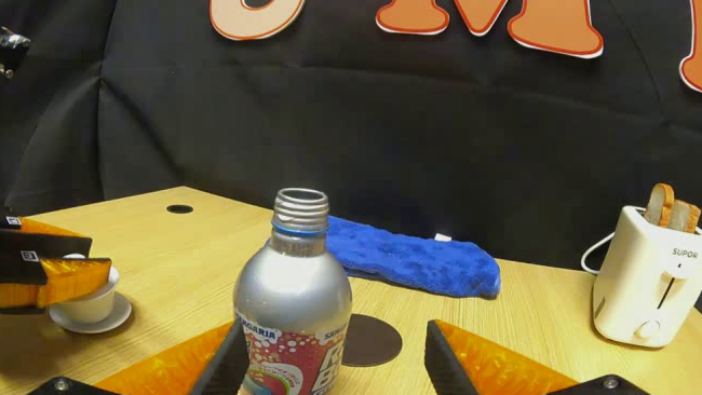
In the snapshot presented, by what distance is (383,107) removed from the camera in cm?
51.6

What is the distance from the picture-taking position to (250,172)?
2.108 feet

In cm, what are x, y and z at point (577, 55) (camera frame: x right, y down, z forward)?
(33.4, -22.7, 38.6)

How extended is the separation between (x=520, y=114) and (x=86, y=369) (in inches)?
23.87

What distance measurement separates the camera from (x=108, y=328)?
23.1 cm

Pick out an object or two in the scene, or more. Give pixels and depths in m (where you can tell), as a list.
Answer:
- blue towel [413,258]: 0.453 m
- cup [89,303]: 0.219 m
- toaster [650,274]
- uncapped bottle [292,317]: 0.145 m
- dark round coaster [372,340]: 0.309 m

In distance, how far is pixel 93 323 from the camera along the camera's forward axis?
0.230 meters

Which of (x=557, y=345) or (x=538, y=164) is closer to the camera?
(x=557, y=345)

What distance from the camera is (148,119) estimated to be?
0.712 m

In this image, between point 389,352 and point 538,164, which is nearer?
point 389,352

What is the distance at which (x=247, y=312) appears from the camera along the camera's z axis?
0.490 feet

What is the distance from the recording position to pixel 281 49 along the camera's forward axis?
54.1 cm

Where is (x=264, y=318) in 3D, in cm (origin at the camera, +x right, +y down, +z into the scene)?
(-3.9, 6.3, 14.6)

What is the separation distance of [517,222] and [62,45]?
1.118 metres

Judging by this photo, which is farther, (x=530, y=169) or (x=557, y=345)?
(x=530, y=169)

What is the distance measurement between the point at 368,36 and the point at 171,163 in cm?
53.9

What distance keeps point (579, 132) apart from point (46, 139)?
1.134 meters

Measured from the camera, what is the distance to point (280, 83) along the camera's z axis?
562 mm
